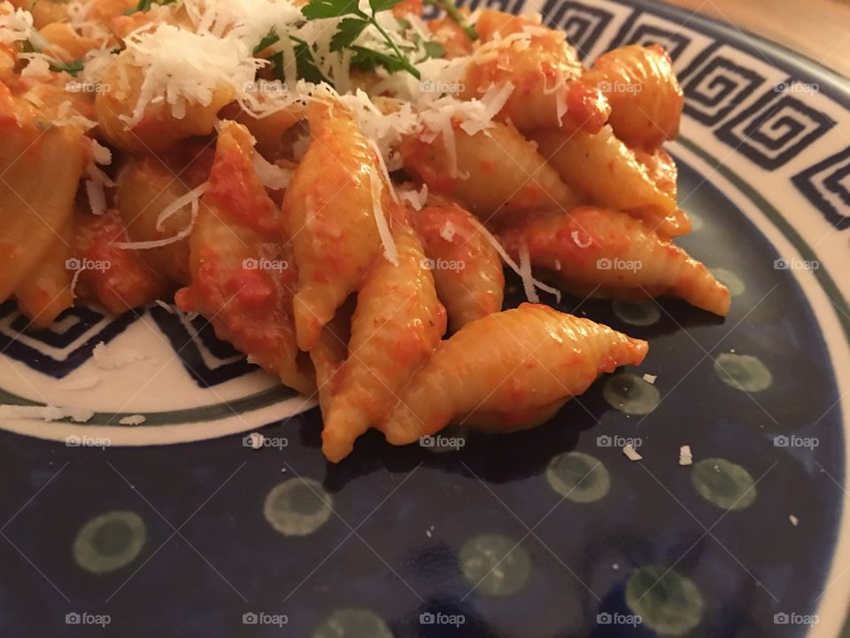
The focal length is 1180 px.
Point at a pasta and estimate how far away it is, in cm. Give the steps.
Position in the image: (243, 264)
Edges: (222, 128), (286, 384)
Apparent span = sqrt((286 - 222)^2 + (384 - 128)^2) = 264 px
Actual span ≈ 3.5 cm
Depth = focal length * actual span / apparent span = 1180 * 3.5 / 264 = 15.6 cm
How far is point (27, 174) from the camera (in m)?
0.159
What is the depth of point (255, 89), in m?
0.164
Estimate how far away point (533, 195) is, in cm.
17.0
